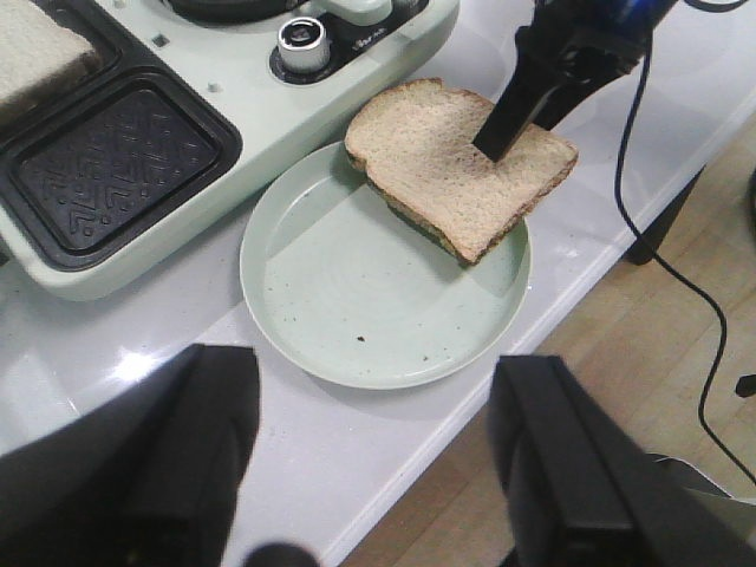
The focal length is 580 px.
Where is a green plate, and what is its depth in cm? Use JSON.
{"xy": [352, 294], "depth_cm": 37.1}
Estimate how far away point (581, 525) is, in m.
0.071
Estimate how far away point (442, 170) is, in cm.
37.8
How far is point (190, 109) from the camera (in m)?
0.384
